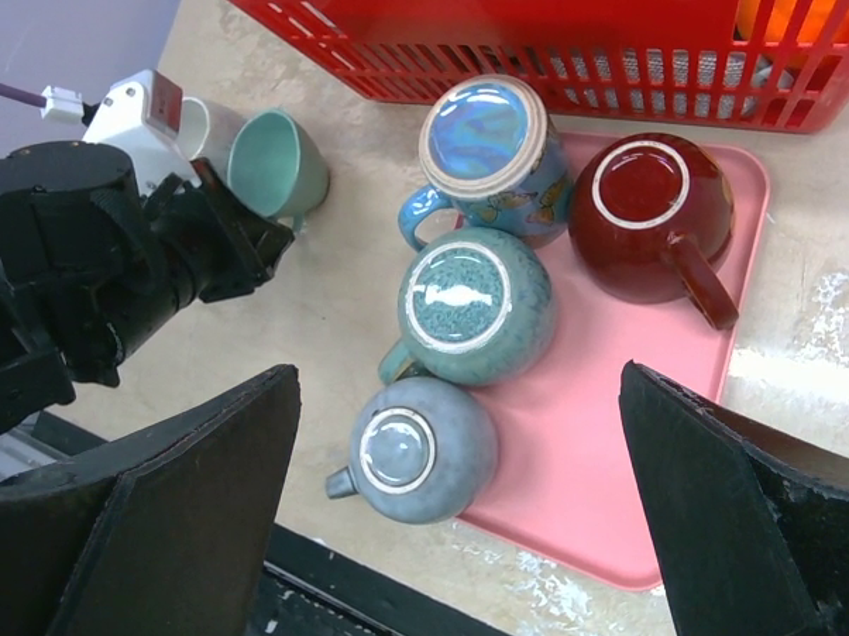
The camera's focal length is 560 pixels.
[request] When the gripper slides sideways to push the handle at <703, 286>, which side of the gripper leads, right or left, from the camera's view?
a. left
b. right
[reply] b. right
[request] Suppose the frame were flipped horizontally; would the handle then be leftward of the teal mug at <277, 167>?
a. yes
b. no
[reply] a. yes
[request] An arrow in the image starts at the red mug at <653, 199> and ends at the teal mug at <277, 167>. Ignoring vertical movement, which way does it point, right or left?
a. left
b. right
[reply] a. left
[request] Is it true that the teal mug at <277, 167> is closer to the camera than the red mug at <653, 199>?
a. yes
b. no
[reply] b. no
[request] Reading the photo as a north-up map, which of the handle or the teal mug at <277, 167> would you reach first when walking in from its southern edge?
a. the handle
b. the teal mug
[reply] a. the handle
